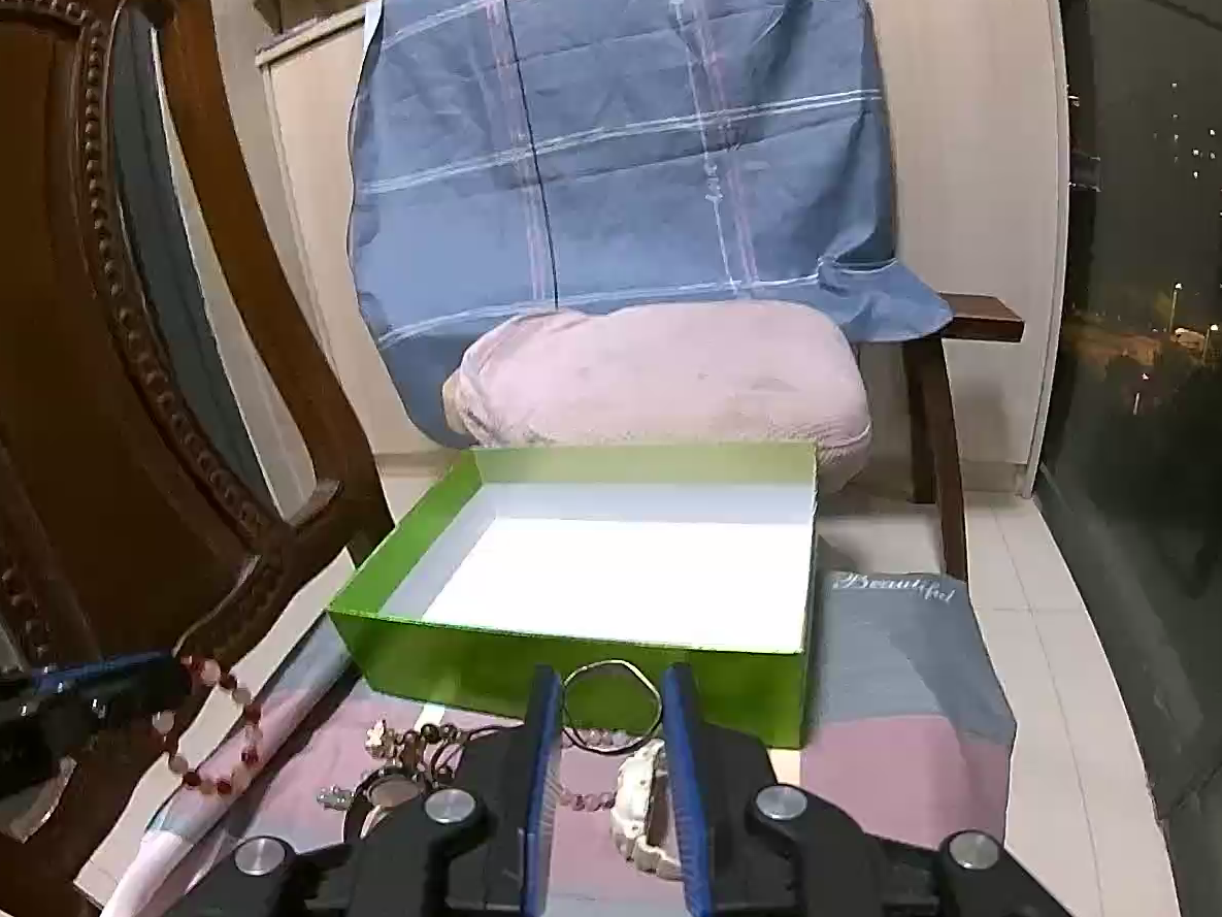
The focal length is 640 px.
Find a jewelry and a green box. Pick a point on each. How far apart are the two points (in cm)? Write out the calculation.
Jewelry: pixel (204, 670), depth ≈ 18.7 cm
Green box: pixel (657, 558), depth ≈ 46.0 cm
Difference across the image ≈ 17.8 cm
Depth difference = 46.0 − 18.7 = 27.3 cm
Straight-line distance = √(difference across the image² + depth difference²) = √(17.8² + 27.3²) = 32.6 cm
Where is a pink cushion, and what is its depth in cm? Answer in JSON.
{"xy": [668, 372], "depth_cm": 55.7}
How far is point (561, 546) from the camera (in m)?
0.491
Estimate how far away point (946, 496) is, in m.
0.912
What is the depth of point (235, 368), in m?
1.172
